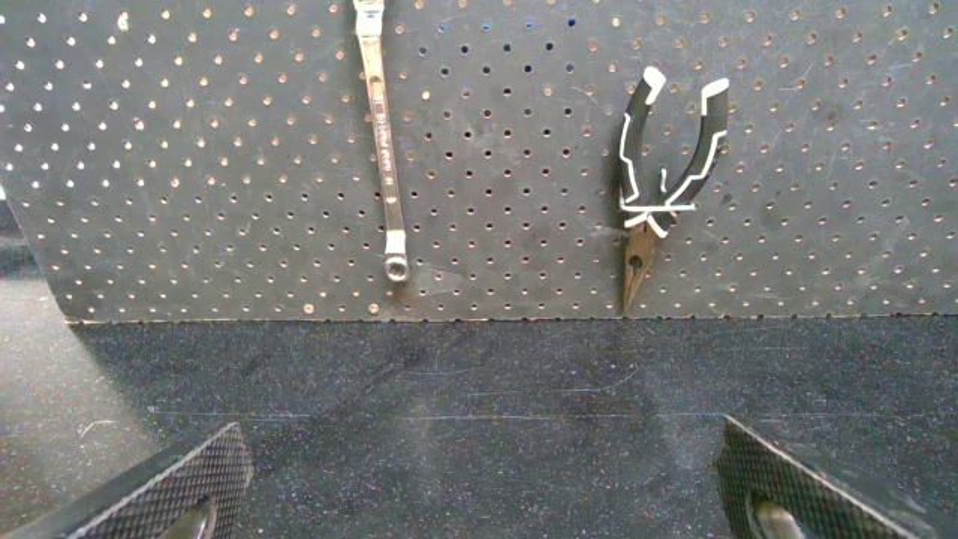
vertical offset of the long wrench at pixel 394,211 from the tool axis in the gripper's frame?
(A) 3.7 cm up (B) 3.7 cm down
(B)
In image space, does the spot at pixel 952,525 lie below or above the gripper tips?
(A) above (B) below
(B)
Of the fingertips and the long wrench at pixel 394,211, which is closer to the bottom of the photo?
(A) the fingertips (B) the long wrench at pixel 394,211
(A)
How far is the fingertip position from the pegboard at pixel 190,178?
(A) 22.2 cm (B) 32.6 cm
(B)
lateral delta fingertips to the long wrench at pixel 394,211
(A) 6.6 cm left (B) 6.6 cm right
(A)
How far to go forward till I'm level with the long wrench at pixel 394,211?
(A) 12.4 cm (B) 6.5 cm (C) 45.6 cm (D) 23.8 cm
(D)
